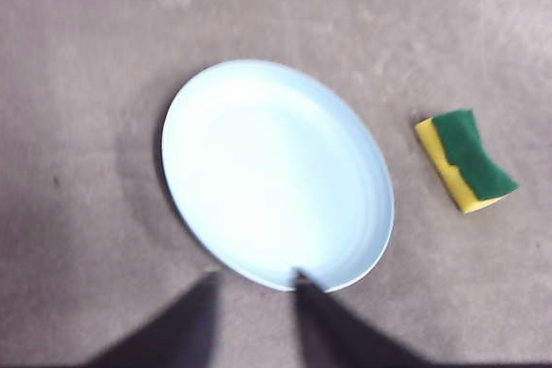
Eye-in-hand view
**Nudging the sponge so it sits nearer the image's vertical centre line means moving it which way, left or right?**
left

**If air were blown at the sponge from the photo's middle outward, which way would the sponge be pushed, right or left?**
right

